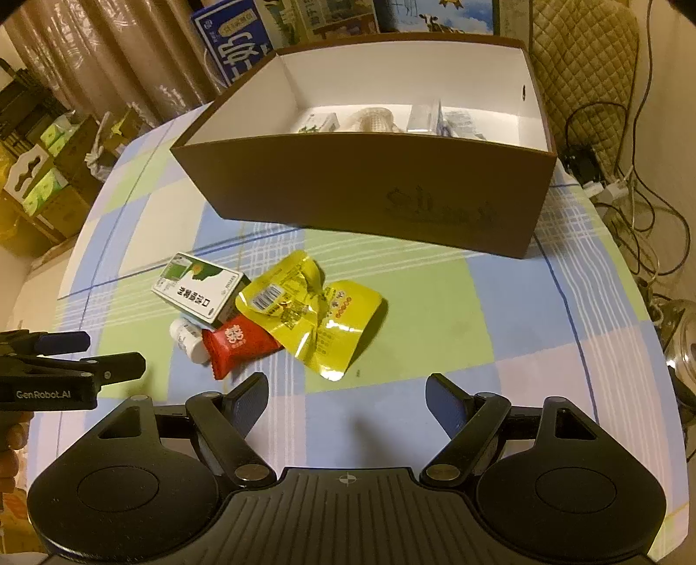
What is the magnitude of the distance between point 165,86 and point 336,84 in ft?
4.88

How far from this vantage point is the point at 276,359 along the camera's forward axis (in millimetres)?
269

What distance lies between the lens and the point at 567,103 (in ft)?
1.68

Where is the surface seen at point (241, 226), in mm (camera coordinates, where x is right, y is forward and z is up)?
(-123, 357, 87)

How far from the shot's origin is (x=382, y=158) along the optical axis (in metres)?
0.21

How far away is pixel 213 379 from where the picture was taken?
0.27 meters

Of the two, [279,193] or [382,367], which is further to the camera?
[279,193]

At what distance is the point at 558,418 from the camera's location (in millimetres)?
73

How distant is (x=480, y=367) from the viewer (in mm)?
225

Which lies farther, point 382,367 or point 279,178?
point 279,178

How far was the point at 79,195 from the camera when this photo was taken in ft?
2.92

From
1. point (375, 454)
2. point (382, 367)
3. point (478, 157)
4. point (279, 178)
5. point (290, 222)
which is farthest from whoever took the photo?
point (290, 222)

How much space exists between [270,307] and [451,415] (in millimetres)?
196

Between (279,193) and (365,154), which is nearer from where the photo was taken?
(365,154)

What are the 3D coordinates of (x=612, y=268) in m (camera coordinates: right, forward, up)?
(0.246, 0.228, 0.030)

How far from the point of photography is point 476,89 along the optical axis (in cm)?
33.5

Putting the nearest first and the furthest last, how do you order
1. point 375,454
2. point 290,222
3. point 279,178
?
1. point 375,454
2. point 279,178
3. point 290,222

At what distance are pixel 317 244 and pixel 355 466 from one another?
8.17 inches

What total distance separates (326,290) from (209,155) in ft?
0.56

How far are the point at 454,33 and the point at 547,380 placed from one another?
384 mm

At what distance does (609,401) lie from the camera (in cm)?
18.1

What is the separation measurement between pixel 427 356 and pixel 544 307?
10.7 centimetres

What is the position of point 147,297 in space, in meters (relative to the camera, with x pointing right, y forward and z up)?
(-0.247, 0.348, 0.005)
